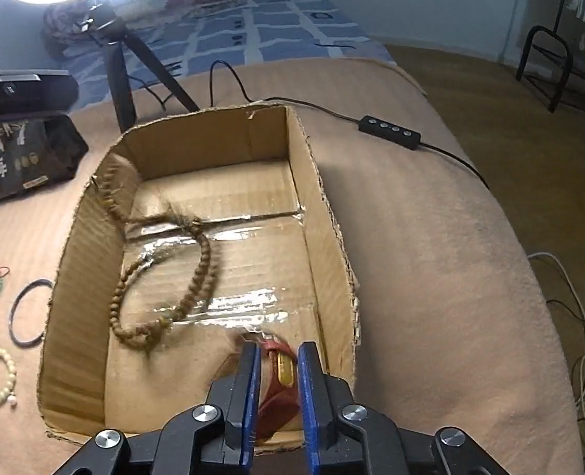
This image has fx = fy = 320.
<question>How far does the spot at column 545, row 211 lie from the point of view of this shot? [centimeters]</question>
<answer>71.1</answer>
<question>How far away does the cardboard box @ column 327, row 214 sit from the point where this was shot? [centimeters]</question>
<answer>18.7</answer>
<question>How much distance separates the camera from the spot at column 229, row 50? [centimeters]</question>
<answer>57.5</answer>
<question>In this image, which is closer: the spot at column 521, row 214 or the spot at column 138, row 246?</question>
<answer>spot at column 138, row 246</answer>
